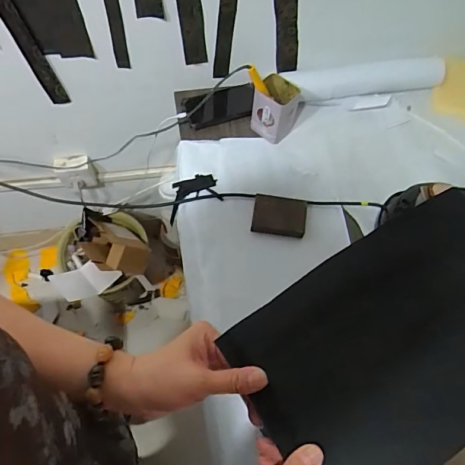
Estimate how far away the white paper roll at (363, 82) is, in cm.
89.6
